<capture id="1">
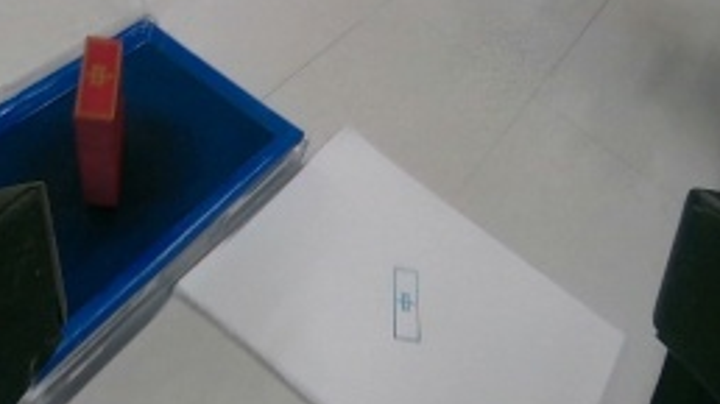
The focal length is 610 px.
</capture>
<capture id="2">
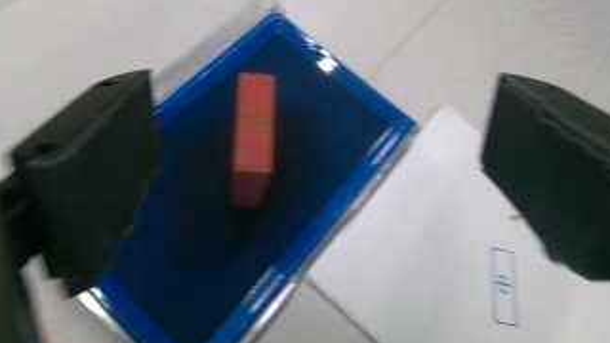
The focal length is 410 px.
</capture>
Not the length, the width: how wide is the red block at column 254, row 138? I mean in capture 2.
1.2 cm
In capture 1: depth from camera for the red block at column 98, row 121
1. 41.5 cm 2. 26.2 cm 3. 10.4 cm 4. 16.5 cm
4
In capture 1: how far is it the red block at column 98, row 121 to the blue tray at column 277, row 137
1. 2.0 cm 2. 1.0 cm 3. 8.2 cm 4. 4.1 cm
3
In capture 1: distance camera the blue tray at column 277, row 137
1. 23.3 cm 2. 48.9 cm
1
